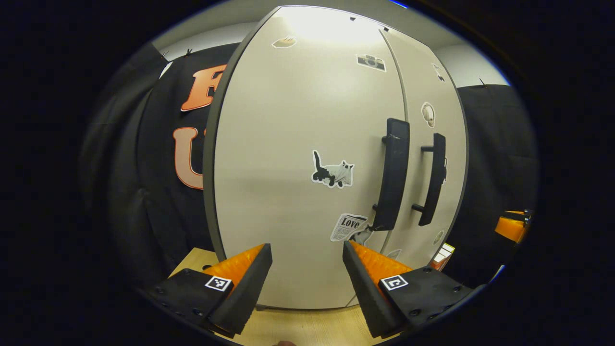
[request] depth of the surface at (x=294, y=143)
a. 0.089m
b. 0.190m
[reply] b.
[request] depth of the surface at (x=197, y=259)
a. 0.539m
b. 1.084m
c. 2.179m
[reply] a.
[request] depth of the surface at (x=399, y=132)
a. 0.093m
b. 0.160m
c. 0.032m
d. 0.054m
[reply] b.
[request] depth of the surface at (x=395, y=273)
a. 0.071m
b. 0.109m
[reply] a.
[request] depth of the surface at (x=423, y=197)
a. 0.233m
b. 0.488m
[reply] a.
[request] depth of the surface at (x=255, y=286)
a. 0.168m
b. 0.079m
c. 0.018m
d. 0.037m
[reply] b.
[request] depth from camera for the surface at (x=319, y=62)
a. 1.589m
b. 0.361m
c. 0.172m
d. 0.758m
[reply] c.
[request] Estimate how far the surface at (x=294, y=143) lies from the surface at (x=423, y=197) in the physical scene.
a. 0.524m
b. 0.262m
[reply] b.
